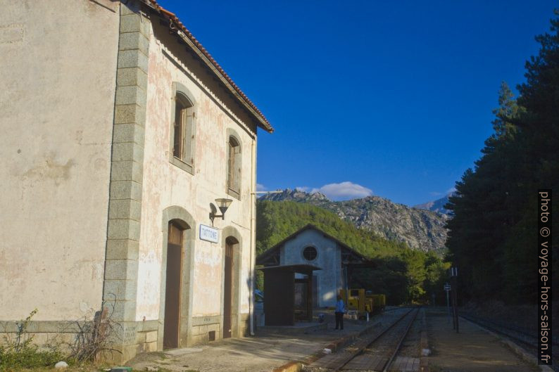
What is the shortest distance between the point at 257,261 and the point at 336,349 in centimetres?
2567

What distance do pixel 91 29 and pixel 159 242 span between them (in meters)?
4.54

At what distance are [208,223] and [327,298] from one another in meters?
26.0

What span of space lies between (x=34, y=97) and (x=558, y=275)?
21.7 metres

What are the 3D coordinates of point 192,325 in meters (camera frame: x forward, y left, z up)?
(11.96, 2.05, -3.29)

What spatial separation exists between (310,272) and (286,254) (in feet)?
55.6

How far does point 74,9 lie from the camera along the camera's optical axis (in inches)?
408

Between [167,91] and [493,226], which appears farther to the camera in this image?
[493,226]

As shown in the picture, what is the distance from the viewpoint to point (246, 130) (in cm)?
1675

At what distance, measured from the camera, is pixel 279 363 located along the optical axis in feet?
30.6

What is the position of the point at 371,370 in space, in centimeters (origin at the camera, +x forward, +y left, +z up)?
(956, -173, -350)

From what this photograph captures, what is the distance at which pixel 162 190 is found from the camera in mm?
10695

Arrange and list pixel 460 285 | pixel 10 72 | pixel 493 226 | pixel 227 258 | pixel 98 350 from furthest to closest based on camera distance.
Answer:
pixel 460 285, pixel 493 226, pixel 227 258, pixel 10 72, pixel 98 350

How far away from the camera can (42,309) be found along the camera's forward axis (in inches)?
363

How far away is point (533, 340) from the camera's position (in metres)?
17.1

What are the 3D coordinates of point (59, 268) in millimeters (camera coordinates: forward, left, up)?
(9312, 4046, -1528)

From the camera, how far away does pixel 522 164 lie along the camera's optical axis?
24.3 meters

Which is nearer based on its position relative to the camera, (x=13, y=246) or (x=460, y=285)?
(x=13, y=246)

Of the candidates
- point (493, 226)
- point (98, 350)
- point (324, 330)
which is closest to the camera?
point (98, 350)

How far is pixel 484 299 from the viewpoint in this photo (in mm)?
47688

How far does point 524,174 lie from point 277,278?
14647mm

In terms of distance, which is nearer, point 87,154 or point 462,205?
point 87,154

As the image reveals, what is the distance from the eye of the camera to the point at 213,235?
13336 millimetres
